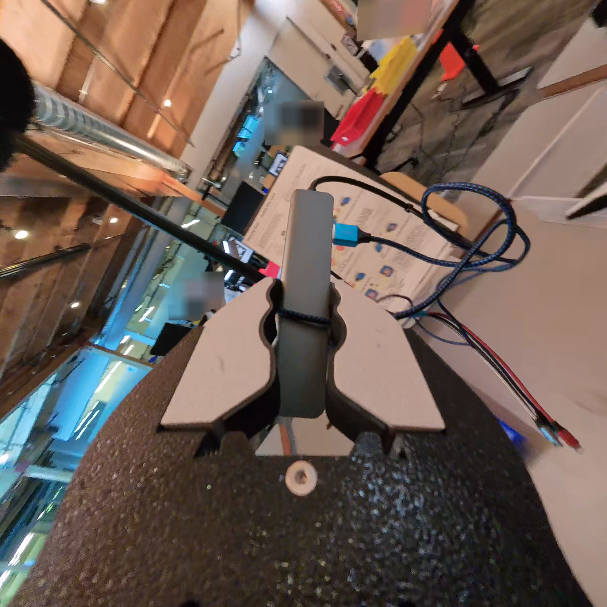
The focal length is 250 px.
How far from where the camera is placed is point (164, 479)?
0.050 m

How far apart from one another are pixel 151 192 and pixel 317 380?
17.143 feet

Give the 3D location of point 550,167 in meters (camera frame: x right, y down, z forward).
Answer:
(0.474, -0.261, 0.488)

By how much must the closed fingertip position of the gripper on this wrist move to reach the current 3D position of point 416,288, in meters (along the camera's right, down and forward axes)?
(0.258, -0.024, 0.437)

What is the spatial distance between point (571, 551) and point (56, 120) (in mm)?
3240

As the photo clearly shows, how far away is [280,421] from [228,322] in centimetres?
112.3

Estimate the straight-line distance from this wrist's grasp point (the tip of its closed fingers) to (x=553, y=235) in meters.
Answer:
0.612

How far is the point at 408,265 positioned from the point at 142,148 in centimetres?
437.7

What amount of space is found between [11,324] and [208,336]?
19.669ft

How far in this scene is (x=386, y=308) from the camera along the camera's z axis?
601 millimetres

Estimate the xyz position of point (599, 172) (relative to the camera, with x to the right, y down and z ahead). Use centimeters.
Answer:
(52.8, -23.4, 45.5)

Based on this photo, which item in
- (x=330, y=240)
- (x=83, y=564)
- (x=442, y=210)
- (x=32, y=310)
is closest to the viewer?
(x=83, y=564)

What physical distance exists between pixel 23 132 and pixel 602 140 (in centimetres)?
144.0

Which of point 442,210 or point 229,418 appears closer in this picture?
point 229,418

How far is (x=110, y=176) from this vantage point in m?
3.508

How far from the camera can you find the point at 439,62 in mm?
3228

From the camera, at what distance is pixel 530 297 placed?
18.76 inches

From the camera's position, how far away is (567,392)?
1.235ft

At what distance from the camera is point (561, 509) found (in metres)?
0.331

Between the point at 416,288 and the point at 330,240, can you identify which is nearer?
the point at 330,240

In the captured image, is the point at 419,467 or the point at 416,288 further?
the point at 416,288

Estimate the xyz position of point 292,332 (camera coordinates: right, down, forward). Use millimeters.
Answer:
(-5, 15, 131)

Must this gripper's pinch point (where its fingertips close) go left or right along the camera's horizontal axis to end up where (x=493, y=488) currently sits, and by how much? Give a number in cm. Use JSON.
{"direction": "right", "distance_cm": 3.9}

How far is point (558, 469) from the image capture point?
349 millimetres

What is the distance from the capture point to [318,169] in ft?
2.052

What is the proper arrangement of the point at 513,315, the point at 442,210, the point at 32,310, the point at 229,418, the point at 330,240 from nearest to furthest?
the point at 229,418, the point at 330,240, the point at 513,315, the point at 442,210, the point at 32,310

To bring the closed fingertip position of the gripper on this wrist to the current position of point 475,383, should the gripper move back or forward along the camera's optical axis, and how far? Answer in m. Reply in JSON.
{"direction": "forward", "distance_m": 0.343}
